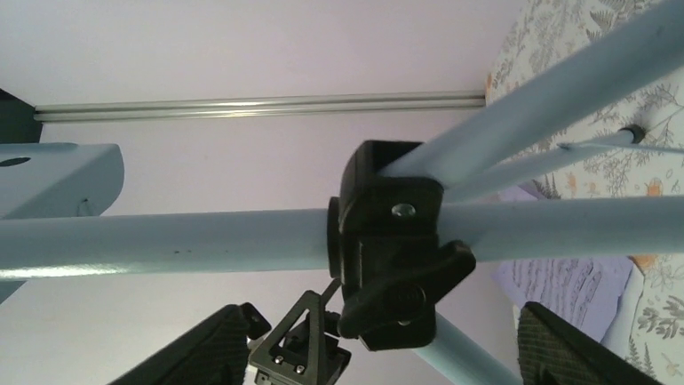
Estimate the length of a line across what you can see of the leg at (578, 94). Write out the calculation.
True size ≈ 1.2 cm
Endpoints: (562, 62), (588, 114)
Size in pixels = sqrt((588 - 562)^2 + (114 - 62)^2) = 58 px
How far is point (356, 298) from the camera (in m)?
0.102
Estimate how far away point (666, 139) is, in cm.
31.4
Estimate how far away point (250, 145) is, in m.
0.806
